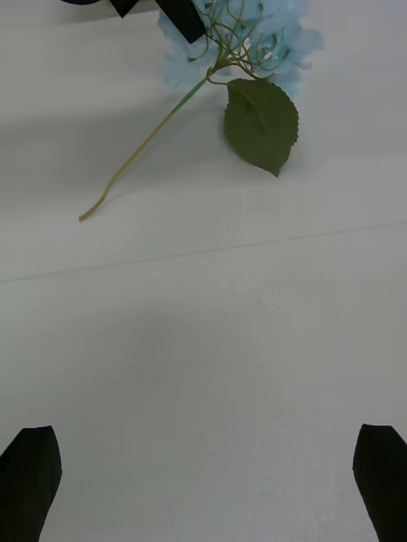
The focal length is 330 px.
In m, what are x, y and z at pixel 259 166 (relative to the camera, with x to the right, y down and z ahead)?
(0.071, -0.123, 0.387)

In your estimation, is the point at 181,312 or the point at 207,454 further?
the point at 181,312

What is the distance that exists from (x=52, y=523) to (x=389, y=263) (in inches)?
15.16

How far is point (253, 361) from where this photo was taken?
0.309 m

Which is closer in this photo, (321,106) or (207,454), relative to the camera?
(207,454)

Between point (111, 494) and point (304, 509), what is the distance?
159 millimetres

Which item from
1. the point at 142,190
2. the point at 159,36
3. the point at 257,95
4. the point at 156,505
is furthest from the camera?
the point at 159,36

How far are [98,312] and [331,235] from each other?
9.98 inches

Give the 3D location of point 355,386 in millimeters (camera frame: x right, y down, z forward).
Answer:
(138, 101, 293)

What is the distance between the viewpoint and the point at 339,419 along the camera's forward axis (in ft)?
0.932

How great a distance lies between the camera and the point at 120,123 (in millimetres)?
434

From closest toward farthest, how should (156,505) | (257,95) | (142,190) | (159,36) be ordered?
(156,505)
(257,95)
(142,190)
(159,36)

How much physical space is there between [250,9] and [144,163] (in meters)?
0.188

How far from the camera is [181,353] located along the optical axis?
31.7 cm

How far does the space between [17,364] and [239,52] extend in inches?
15.37

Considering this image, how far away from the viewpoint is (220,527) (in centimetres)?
26.3

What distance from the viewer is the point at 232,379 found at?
0.998 ft

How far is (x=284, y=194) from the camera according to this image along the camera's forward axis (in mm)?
372

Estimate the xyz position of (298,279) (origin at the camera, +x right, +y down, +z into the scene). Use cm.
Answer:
(10.0, 0.7, 33.4)

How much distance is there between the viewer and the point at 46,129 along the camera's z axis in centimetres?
44.1

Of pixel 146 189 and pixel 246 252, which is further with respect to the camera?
pixel 146 189

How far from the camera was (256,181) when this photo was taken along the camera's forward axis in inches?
15.03

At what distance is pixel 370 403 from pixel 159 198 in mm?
294
